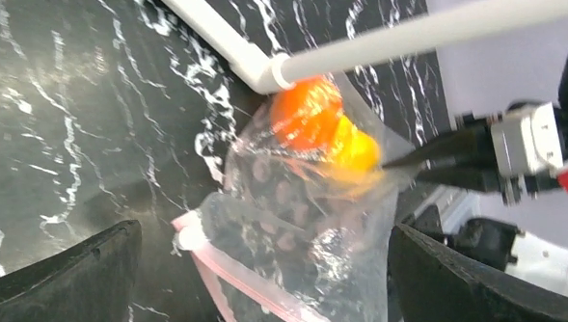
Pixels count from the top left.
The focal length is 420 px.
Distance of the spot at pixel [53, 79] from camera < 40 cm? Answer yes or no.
yes
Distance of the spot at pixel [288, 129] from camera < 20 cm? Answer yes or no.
no
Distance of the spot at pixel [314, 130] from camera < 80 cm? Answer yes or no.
yes
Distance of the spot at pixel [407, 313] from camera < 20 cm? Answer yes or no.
yes
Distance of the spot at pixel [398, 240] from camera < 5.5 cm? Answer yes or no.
no
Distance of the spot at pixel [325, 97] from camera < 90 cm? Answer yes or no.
yes
